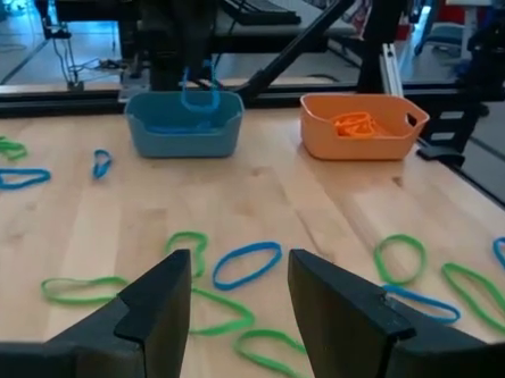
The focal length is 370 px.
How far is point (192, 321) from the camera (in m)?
0.28
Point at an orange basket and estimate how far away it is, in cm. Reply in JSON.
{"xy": [398, 119], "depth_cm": 52.3}
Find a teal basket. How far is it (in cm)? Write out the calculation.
Pixel: (175, 141)
Endpoints: (129, 124), (240, 124)
Size in pixels = 240 - 129 = 111 px
Actual size ~ 14.1 cm
Distance from the camera = focal length * actual size / size in pixels = 370 * 14.1 / 111 = 47.0 cm
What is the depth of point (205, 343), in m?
0.27
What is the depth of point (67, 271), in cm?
32.2
